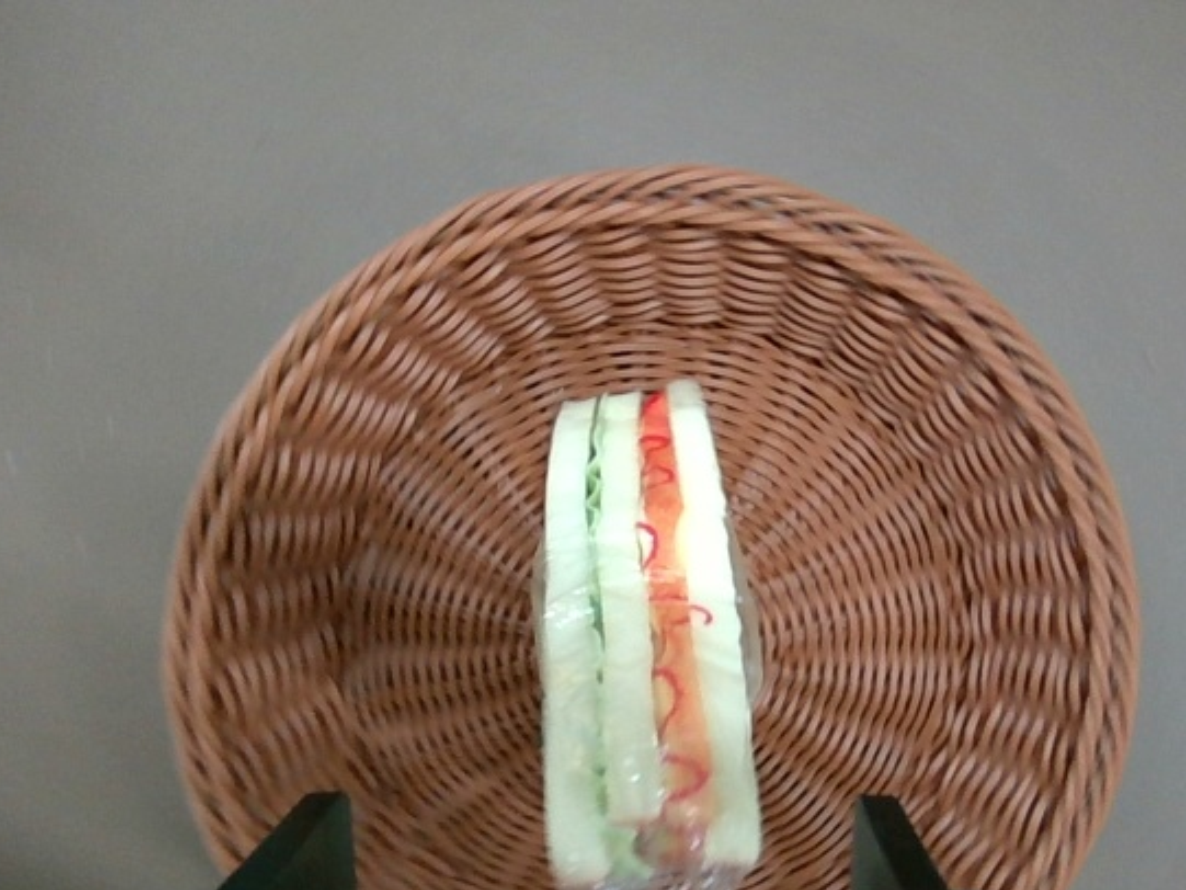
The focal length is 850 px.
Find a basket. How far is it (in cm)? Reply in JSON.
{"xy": [932, 527], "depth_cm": 29.8}
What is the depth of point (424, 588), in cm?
29.0
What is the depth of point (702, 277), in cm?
26.6
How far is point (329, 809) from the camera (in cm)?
14.0
